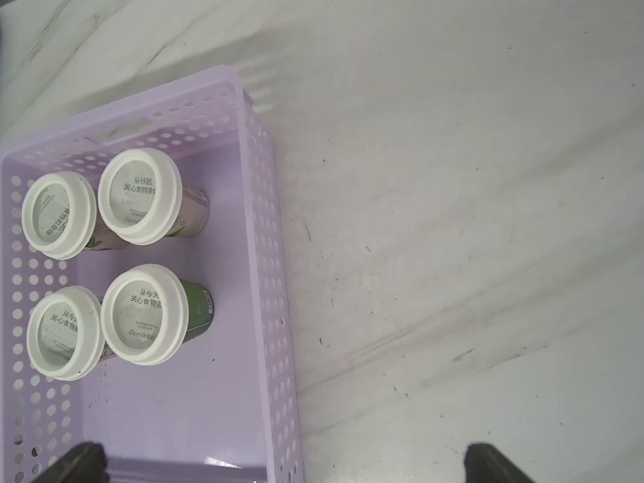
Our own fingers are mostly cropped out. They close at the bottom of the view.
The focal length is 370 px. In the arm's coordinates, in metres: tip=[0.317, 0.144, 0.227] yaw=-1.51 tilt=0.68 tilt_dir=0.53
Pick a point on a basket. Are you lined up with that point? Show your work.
Basket: pixel (193, 423)
Spot straight below the gripper: (378, 357)
Offset right in the image ≈ -0.166 m
Offset up in the image ≈ -0.064 m
Image right, in the arm's axes = (cos(yaw), sin(yaw)) = (cos(-1.51), sin(-1.51)) = (0.061, -0.998)
Image up, in the arm's axes = (-sin(yaw), cos(yaw)) = (0.998, 0.061)
Move = offset right × image right + offset up × image up = -0.166 × (0.061, -0.998) + (-0.064) × (0.998, 0.061) = (-0.074, 0.162) m
New position = tip + move = (0.317, 0.144) + (-0.074, 0.162) = (0.243, 0.306) m
Distance to move = √((-0.074)² + 0.162²) = 0.178 m
Lined up (within 0.02 m)? 0.178 ≥ 0.02, so no
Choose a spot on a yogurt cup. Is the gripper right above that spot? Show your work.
Yogurt cup: pixel (152, 206)
Spot straight below the gripper: (378, 357)
Offset right in the image ≈ -0.161 m
Offset up in the image ≈ 0.107 m
Image right, in the arm's axes = (cos(yaw), sin(yaw)) = (cos(-1.51), sin(-1.51)) = (0.061, -0.998)
Image up, in the arm's axes = (-sin(yaw), cos(yaw)) = (0.998, 0.061)
Move = offset right × image right + offset up × image up = -0.161 × (0.061, -0.998) + 0.107 × (0.998, 0.061) = (0.097, 0.167) m
New position = tip + move = (0.317, 0.144) + (0.097, 0.167) = (0.414, 0.311) m
Distance to move = √(0.097² + 0.167²) = 0.193 m
Lined up (within 0.02 m)? 0.193 ≥ 0.02, so no
